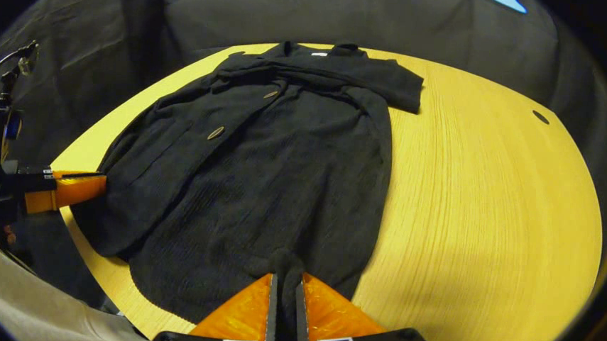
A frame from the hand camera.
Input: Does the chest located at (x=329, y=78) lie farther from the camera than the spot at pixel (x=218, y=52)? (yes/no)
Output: No.
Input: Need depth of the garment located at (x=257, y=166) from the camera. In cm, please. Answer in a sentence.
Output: In this image, the depth of the garment located at (x=257, y=166) is roughly 21.7 centimetres.
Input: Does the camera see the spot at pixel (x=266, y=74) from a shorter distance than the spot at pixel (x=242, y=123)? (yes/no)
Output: No.
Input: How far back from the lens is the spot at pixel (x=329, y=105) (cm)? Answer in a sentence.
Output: The depth of the spot at pixel (x=329, y=105) is 29.6 centimetres.
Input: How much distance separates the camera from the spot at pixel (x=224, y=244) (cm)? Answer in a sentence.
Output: Relative to the camera, the spot at pixel (x=224, y=244) sits at a depth of 15.7 centimetres.
